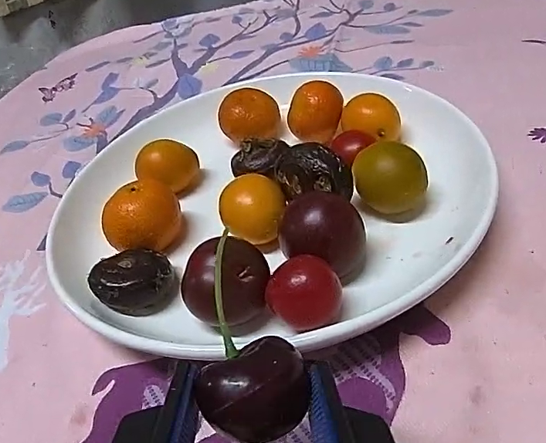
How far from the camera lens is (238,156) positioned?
295 mm

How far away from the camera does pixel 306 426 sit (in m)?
0.172

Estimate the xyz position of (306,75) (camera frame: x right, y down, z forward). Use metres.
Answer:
(0.026, -0.113, 0.356)

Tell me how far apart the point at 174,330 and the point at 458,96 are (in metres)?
0.276

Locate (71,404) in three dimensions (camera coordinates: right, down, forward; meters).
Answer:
(-0.097, 0.087, 0.203)

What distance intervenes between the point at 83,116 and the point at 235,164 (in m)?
0.267

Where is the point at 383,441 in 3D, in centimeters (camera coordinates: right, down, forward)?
(2.3, 4.4, 8.7)

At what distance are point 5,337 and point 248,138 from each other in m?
0.206

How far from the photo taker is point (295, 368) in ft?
0.387

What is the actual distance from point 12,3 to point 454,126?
1.315m

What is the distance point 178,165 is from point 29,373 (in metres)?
0.154

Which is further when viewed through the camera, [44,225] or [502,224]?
[44,225]

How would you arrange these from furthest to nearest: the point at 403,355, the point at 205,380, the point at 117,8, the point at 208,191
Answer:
the point at 117,8
the point at 208,191
the point at 403,355
the point at 205,380

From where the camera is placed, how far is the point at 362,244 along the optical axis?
21.2 centimetres

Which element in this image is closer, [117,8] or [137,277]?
[137,277]

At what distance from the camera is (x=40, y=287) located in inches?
10.83

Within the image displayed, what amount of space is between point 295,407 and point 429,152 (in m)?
0.207

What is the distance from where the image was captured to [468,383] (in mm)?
169

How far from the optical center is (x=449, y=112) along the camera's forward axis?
27.7 cm

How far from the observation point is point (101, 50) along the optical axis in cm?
65.8

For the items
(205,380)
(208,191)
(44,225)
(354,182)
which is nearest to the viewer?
(205,380)

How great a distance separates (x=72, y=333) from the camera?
23.6cm

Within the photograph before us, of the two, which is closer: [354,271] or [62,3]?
[354,271]
